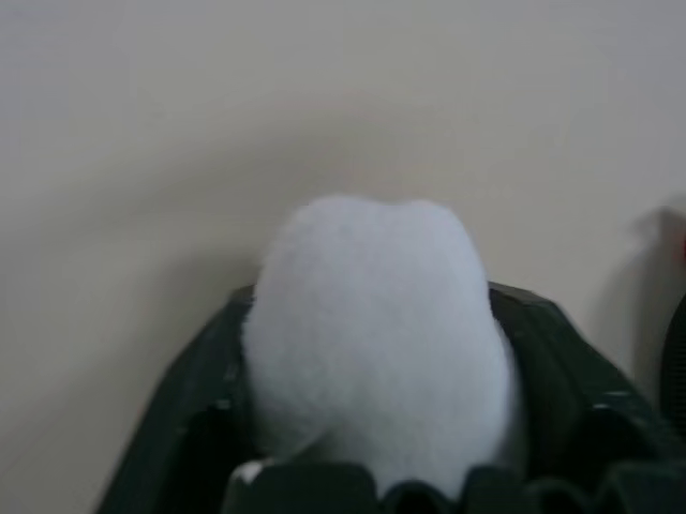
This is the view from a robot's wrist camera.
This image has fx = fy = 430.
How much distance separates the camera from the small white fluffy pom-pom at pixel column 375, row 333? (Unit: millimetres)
Approximately 62 mm
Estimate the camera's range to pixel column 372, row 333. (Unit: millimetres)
Approximately 62 mm
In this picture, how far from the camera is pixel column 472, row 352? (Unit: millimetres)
Approximately 65 mm
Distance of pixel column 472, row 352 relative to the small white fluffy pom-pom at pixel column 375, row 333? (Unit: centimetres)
Approximately 1.6 cm
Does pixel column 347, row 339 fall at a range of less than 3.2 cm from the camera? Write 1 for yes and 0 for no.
0
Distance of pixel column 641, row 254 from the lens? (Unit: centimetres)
Approximately 12.6 cm
